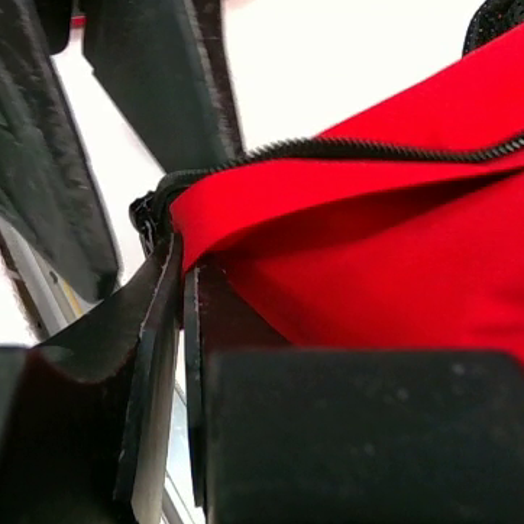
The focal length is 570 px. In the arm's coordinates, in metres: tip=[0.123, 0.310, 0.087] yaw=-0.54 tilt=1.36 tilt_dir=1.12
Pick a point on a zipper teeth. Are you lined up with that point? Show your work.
Zipper teeth: pixel (440, 157)
Spot straight below the gripper: (184, 252)
Offset right in the image: about 0.066 m
Offset up in the image: about 0.012 m
Image right, in the arm's axes = (cos(yaw), sin(yaw)) = (cos(-0.54), sin(-0.54)) = (0.858, -0.514)
Image up, in the arm's axes = (-sin(yaw), cos(yaw)) = (0.514, 0.858)
Move = offset right * image right + offset up * image up = 0.066 * (0.858, -0.514) + 0.012 * (0.514, 0.858) = (0.063, -0.024) m
New position = tip + move = (0.123, 0.310) + (0.063, -0.024) = (0.186, 0.286) m
Length of the move = sqrt(0.063^2 + (-0.024)^2) = 0.067 m
Lined up (within 0.02 m)? 0.067 >= 0.02, so no
